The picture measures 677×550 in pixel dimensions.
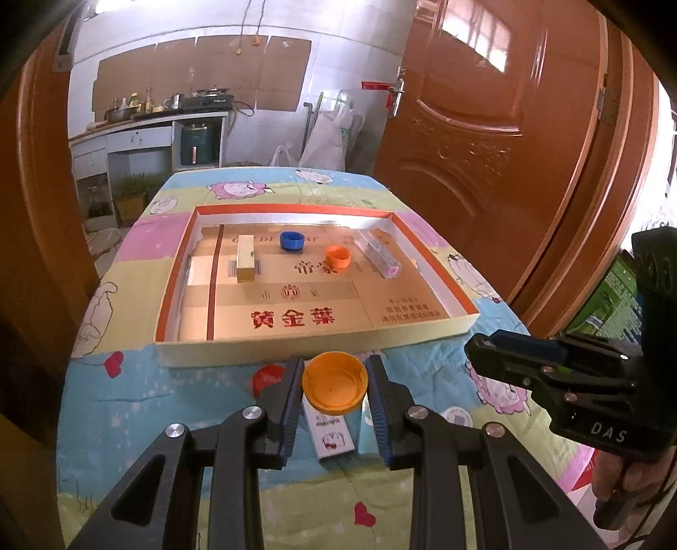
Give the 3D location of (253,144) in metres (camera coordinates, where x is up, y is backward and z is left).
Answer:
(1.178, -1.700, 0.647)

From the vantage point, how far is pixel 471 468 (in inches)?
2.43

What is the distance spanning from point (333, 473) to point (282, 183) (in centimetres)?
51.5

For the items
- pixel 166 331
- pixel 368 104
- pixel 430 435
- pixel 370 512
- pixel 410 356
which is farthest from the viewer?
pixel 368 104

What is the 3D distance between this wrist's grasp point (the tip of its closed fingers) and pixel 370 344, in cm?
9.0

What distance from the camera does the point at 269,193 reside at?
17.75 inches

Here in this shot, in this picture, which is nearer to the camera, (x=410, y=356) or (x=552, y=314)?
(x=410, y=356)

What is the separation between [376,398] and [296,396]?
3.0 cm

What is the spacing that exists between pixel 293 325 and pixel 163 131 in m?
1.65

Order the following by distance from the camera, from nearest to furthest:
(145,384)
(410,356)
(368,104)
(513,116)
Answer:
(145,384) < (410,356) < (513,116) < (368,104)

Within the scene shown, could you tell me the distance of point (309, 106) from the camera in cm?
165.4

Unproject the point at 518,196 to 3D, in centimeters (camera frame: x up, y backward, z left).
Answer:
(24.8, -49.3, -45.4)

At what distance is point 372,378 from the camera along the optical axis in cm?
10.3

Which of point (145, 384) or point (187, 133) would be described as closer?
point (145, 384)

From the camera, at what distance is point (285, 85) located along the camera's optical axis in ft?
4.89

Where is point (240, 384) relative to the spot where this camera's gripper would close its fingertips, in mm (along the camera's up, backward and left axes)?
(-31, -45, 71)

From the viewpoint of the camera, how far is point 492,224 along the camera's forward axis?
1.935 feet

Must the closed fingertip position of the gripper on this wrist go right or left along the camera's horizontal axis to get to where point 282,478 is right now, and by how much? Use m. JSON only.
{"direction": "left", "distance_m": 0.034}

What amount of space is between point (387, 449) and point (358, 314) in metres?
0.19

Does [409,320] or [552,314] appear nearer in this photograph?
[409,320]

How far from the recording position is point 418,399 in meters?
0.20

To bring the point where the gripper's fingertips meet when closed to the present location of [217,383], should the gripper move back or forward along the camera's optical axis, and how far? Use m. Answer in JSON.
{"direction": "forward", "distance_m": 0.040}

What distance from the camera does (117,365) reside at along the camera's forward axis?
0.15 meters

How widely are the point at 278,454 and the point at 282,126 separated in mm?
2169

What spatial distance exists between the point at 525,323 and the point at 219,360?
700mm

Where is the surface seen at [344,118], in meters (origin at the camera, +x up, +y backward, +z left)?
(1.010, -1.232, -0.047)

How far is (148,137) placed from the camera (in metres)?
1.04
